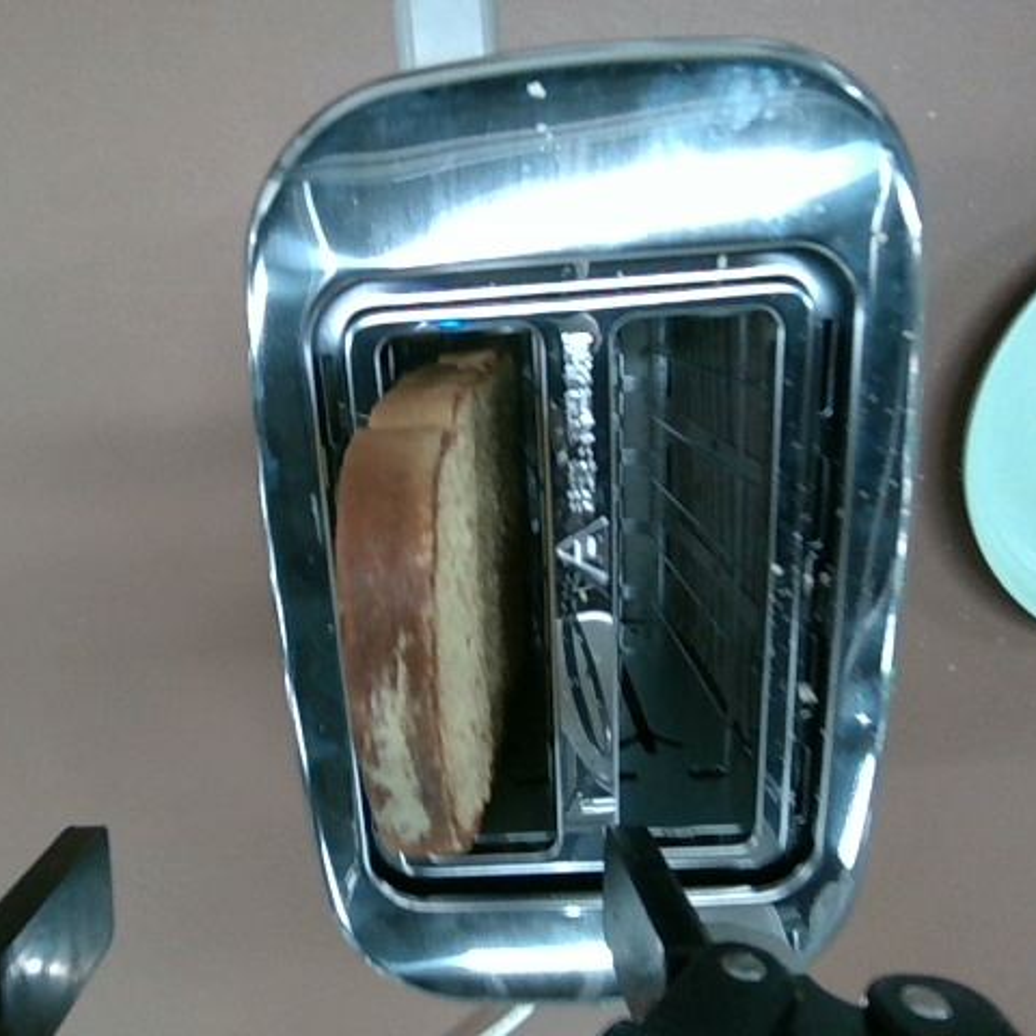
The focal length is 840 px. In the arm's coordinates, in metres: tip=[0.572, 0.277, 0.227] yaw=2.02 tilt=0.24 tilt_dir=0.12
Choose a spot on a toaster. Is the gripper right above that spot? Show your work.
Toaster: pixel (672, 221)
Where the gripper would land: (365, 819)
Offset right in the image ≈ 0.063 m
Offset up in the image ≈ 0.116 m
Image right, in the arm's axes = (cos(yaw), sin(yaw)) = (cos(2.02), sin(2.02)) = (-0.434, 0.901)
Image up, in the arm's axes = (-sin(yaw), cos(yaw)) = (-0.901, -0.434)
Move = offset right * image right + offset up * image up = 0.063 * (-0.434, 0.901) + 0.116 * (-0.901, -0.434) = (-0.132, 0.006) m
Target = tip + move = (0.572, 0.277) + (-0.132, 0.006) = (0.440, 0.283) m
Distance to move = sqrt((-0.132)^2 + 0.006^2) = 0.132 m
Lined up (within 0.02 m)? 0.132 >= 0.02, so no
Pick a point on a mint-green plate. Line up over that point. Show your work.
Mint-green plate: pixel (1032, 432)
Where the gripper would land: (365, 819)
Offset right in the image ≈ 0.258 m
Offset up in the image ≈ 0.035 m
Image right, in the arm's axes = (cos(yaw), sin(yaw)) = (cos(2.02), sin(2.02)) = (-0.434, 0.901)
Image up, in the arm's axes = (-sin(yaw), cos(yaw)) = (-0.901, -0.434)
Move = offset right * image right + offset up * image up = 0.258 * (-0.434, 0.901) + 0.035 * (-0.901, -0.434) = (-0.144, 0.217) m
Target = tip + move = (0.572, 0.277) + (-0.144, 0.217) = (0.428, 0.494) m
Distance to move = sqrt((-0.144)^2 + 0.217^2) = 0.260 m
Lined up already (within 0.02 m)? 0.260 >= 0.02, so no
